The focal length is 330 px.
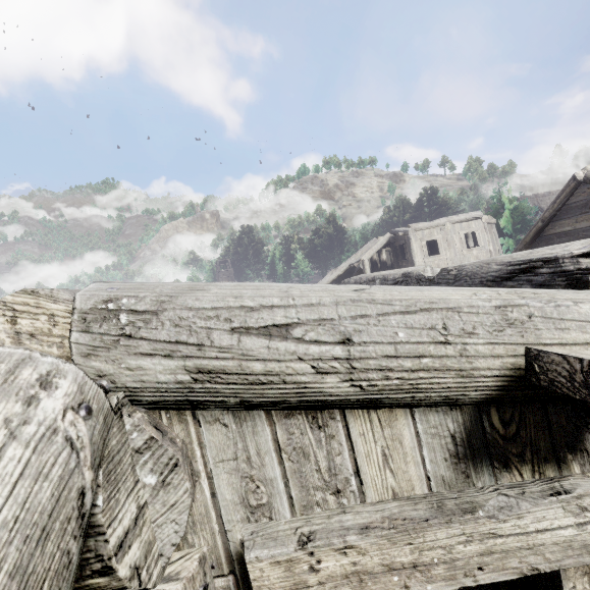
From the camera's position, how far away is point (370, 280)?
4.16 metres

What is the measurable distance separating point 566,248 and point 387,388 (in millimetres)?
1198

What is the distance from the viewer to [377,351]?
0.99 m

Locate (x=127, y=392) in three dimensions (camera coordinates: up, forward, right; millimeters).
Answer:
(-293, 950, -496)

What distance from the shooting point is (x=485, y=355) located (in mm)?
1033

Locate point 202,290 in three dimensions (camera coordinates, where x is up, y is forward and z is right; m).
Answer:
(0.01, 1.05, -0.30)

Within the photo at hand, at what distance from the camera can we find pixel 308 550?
95 cm

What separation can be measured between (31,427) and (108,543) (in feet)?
1.13

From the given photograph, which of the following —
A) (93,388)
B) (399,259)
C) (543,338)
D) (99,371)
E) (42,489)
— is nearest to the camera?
(42,489)

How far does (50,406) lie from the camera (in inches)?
25.9

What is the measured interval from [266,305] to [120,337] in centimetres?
43

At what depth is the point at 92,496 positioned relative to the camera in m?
0.68

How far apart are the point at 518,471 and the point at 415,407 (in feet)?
1.43

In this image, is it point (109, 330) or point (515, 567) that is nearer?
point (109, 330)

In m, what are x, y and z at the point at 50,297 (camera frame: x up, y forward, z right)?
(-0.01, 0.96, -0.73)

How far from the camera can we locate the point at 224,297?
3.31ft

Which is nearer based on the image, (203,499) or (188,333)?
(188,333)

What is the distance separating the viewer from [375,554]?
0.96 m

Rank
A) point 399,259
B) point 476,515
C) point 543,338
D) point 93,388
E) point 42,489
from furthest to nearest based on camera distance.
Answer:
1. point 399,259
2. point 543,338
3. point 476,515
4. point 93,388
5. point 42,489

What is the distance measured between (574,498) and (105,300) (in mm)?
1593

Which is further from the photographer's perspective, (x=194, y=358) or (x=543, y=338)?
(x=543, y=338)

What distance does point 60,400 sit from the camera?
2.24 feet

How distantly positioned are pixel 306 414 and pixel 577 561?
3.20ft
